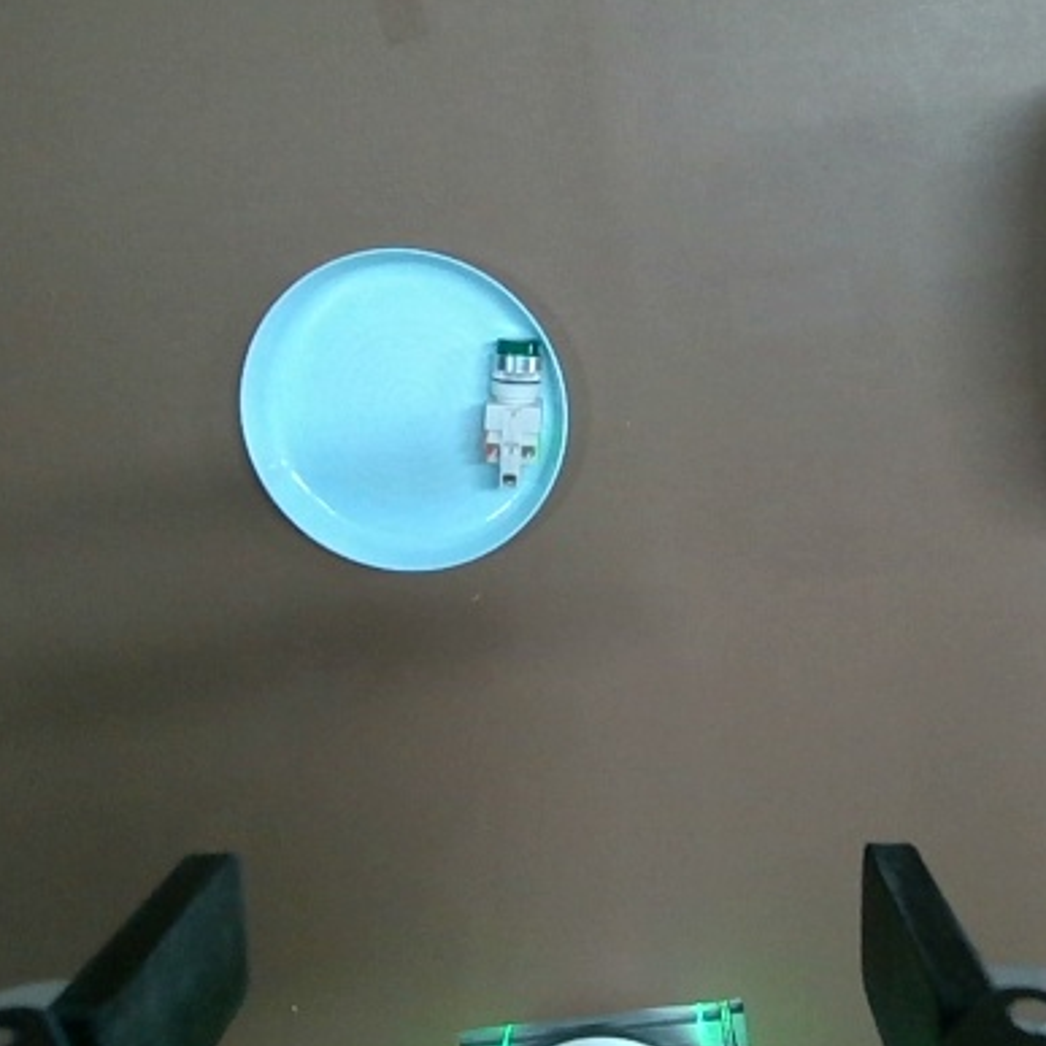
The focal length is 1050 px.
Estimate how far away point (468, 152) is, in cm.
56.9
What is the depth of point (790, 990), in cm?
70.4
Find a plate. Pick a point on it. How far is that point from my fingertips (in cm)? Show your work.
Where the fingertips would meet: pixel (559, 871), depth ≈ 16.4 cm
Plate: pixel (366, 363), depth ≈ 59.7 cm
Ahead = object depth - fingertip depth = 59.7 - 16.4 = 43.3 cm
Right of the fingertips ≈ -13.7 cm
Down from the fingertips ≈ -12.6 cm
Straight-line distance = √(ahead² + right² + down²) = √(43.3² + (-13.7)² + (-12.6)²) = 47.1 cm
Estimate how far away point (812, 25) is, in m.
0.551
